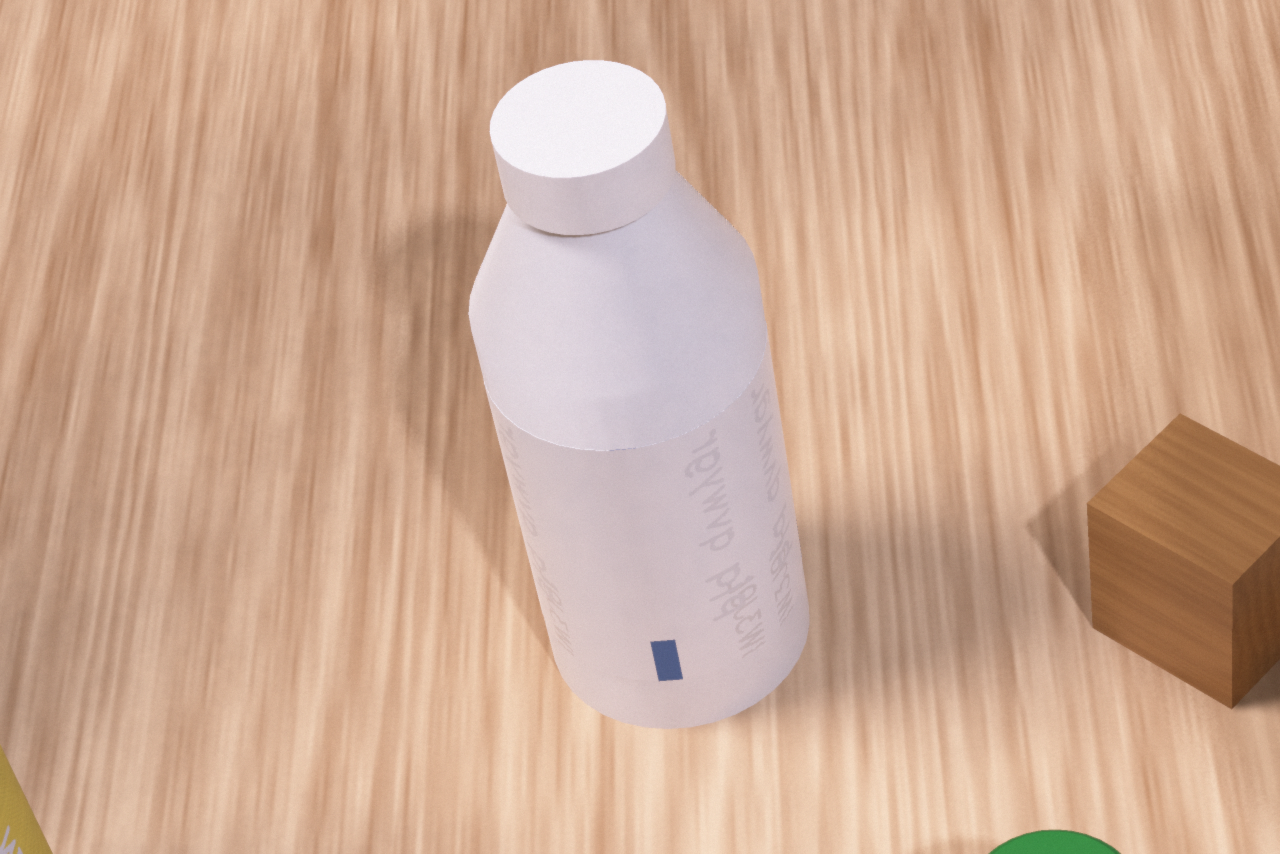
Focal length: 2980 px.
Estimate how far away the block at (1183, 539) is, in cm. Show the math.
Physical size ~ 5.1 cm
Opposite edges: (1183, 415), (1183, 680)
Size in pixels = 680 - 415 = 265 px
Distance from the camera = focal length * physical size / size in pixels = 2980 * 5.1 / 265 = 57.4 cm
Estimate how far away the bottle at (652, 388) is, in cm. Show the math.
Physical size ~ 5.1 cm
Opposite edges: (495, 427), (771, 360)
Size in pixels = sqrt((771 - 495)**2 + (427 - 360)**2) = 284 px
Distance from the camera = focal length * physical size / size in pixels = 2980 * 5.1 / 284 = 53.5 cm
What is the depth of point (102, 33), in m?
0.759
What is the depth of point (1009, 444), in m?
0.619
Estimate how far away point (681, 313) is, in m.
0.511
